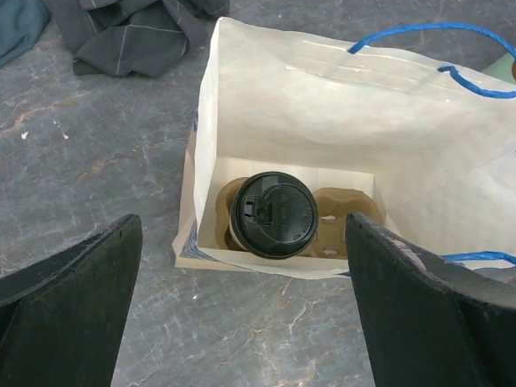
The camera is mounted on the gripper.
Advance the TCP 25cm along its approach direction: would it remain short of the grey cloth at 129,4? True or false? True.
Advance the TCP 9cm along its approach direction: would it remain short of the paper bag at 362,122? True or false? True.
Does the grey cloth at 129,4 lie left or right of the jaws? I'd say left.
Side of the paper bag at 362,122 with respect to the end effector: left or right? It's right for the paper bag at 362,122.
